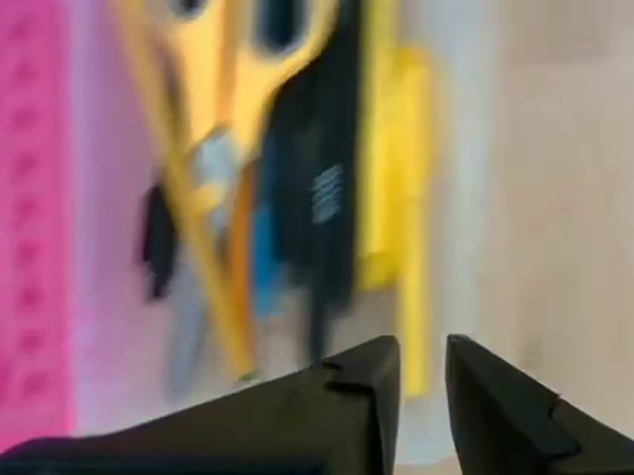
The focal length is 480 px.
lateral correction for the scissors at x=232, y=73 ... Left.
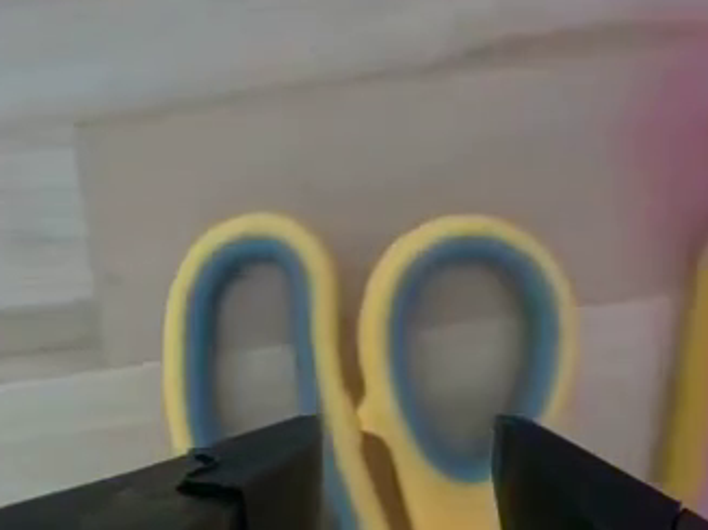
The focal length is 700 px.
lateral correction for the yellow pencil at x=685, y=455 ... Right.
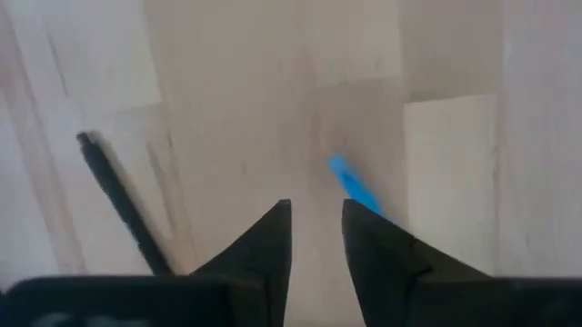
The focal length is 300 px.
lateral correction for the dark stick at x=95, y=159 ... Left.
